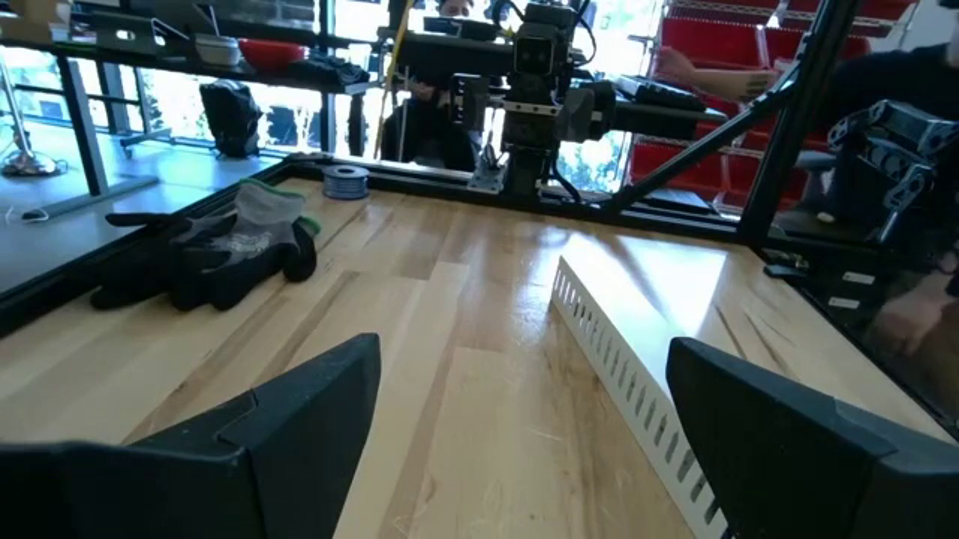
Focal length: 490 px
Along the hand's own axes, what displacement gets it to the white strip at column 645, row 403? Reply in plain English.

Should be 99 mm to the right, 140 mm down and 184 mm forward.

